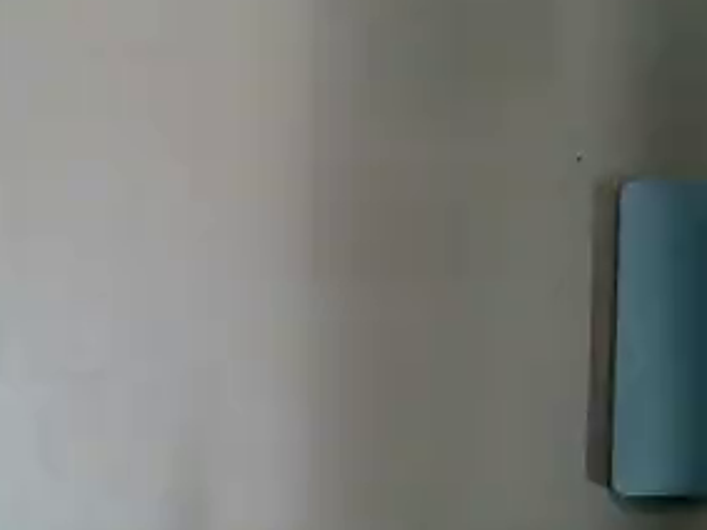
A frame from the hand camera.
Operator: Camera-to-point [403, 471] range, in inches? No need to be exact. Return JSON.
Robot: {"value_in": 26}
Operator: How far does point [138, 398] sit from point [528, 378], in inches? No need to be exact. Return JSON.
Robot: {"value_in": 10}
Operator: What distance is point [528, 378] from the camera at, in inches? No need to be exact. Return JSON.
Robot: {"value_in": 27}
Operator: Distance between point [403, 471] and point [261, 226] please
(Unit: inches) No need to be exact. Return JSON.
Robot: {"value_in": 8}
